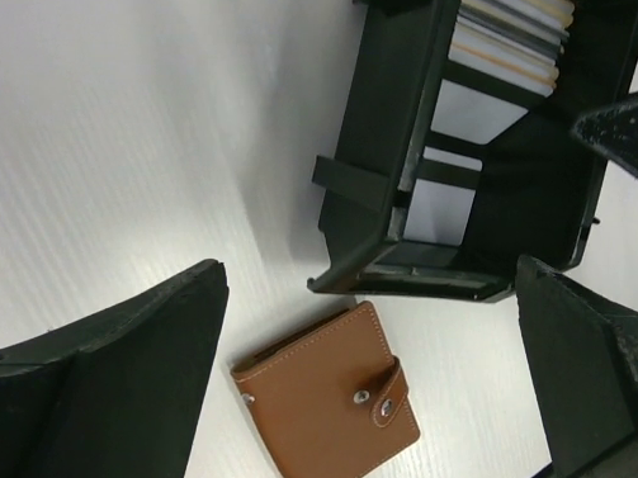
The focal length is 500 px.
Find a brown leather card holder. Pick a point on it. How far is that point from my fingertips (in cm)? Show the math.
Where the fingertips would meet: at (368, 271), depth ~ 14.9 cm
Brown leather card holder: at (324, 391), depth ~ 26.7 cm
Forward = object depth - fingertip depth = 26.7 - 14.9 = 11.8 cm
Right of the fingertips ~ -2.3 cm
Down from the fingertips ~ 8.0 cm
Straight-line distance = sqrt(forward**2 + right**2 + down**2) = sqrt(11.8**2 + (-2.3)**2 + 8.0**2) = 14.4 cm
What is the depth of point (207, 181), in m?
0.226
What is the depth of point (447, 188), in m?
0.292
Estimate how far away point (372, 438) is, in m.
0.288
